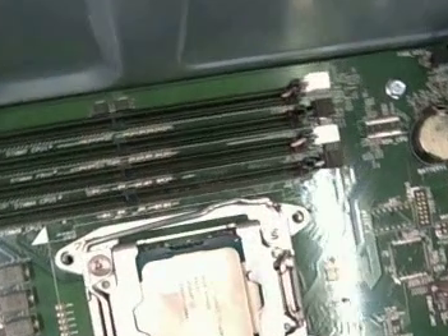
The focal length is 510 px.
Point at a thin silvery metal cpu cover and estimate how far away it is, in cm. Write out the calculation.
Location: (106, 304)
Edges: (93, 326), (298, 285)
Span in pixels = √((298 - 93)² + (326 - 285)²) = 209 px
Physical span ≈ 8.3 cm
Depth = focal length × physical span / span in pixels = 510 × 8.3 / 209 = 20.3 cm
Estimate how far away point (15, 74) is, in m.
0.18
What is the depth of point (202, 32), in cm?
16.9
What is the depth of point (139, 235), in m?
0.20
